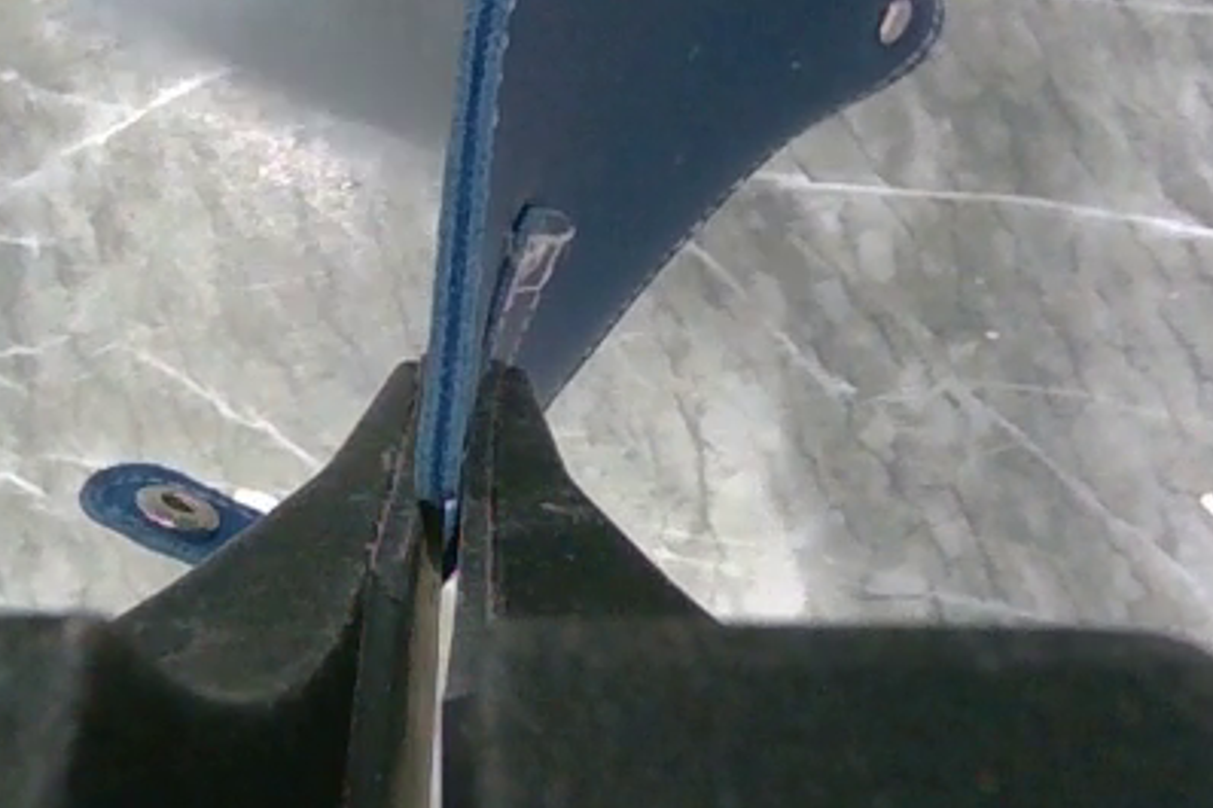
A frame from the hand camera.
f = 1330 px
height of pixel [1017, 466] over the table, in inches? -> 0.0
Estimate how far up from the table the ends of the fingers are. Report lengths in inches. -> 4.4
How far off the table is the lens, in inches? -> 10.2
